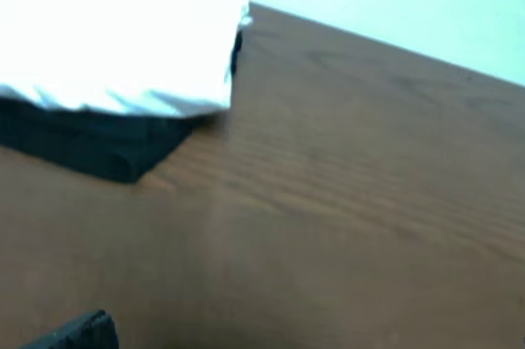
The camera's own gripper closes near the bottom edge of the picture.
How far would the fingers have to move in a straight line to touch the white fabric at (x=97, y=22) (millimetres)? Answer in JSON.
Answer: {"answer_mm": 270}
